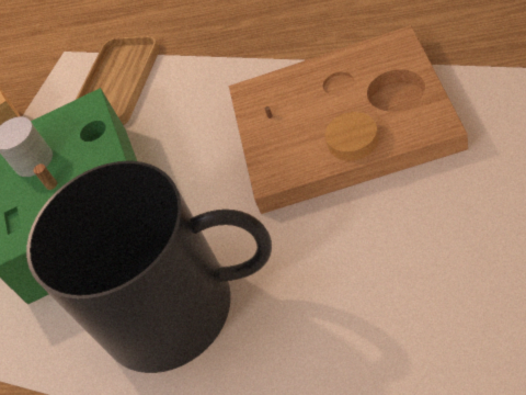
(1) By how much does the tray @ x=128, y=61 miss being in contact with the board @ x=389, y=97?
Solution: 9.5 centimetres
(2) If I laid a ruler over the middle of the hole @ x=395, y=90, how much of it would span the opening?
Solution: 4.4 centimetres
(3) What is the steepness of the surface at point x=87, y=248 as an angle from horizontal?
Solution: 90°
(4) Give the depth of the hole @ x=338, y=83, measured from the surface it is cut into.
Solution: 0.3 centimetres
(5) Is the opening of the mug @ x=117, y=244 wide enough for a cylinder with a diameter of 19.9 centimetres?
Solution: no
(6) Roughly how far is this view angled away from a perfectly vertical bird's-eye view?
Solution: 40°
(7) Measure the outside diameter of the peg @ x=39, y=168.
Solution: 0.9 centimetres
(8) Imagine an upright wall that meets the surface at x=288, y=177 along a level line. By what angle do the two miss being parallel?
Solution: 90°
